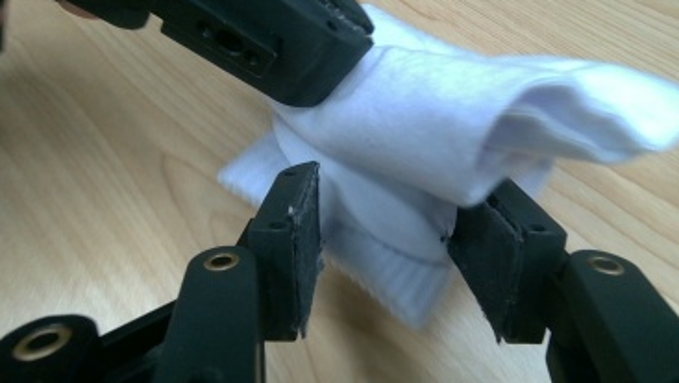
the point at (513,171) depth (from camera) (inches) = 4
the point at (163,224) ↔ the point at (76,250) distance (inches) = 1
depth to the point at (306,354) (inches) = 4
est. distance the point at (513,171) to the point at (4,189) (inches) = 6
